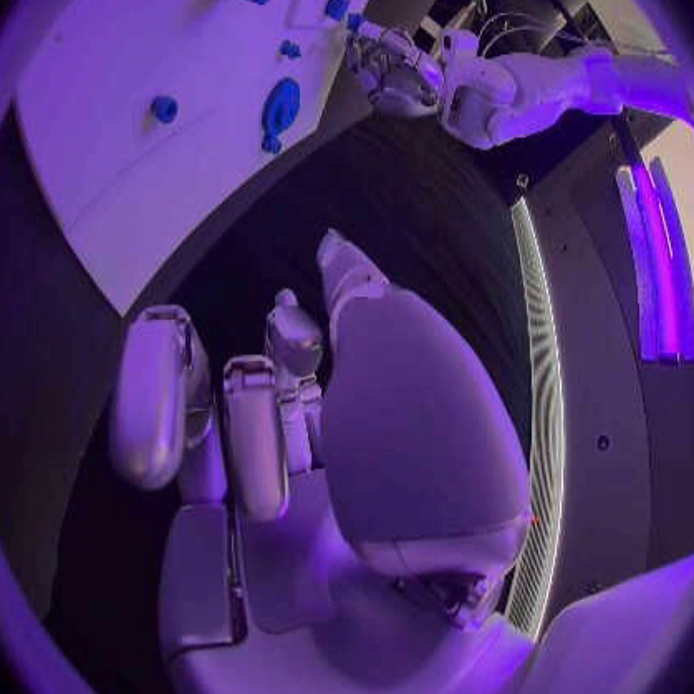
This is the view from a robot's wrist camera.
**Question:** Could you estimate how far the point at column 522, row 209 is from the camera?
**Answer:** 6.5 ft

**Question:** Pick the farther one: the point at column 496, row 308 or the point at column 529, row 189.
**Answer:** The point at column 529, row 189

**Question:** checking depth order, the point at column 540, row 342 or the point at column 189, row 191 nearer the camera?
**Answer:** The point at column 189, row 191

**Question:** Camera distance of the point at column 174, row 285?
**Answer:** 0.8 ft

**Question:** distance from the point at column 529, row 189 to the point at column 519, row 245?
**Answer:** 3.0 ft

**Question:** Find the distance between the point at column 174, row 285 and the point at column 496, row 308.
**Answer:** 5.0 ft

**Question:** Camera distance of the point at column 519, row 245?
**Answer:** 6.0 ft

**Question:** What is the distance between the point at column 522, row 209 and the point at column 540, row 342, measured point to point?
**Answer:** 5.3 ft

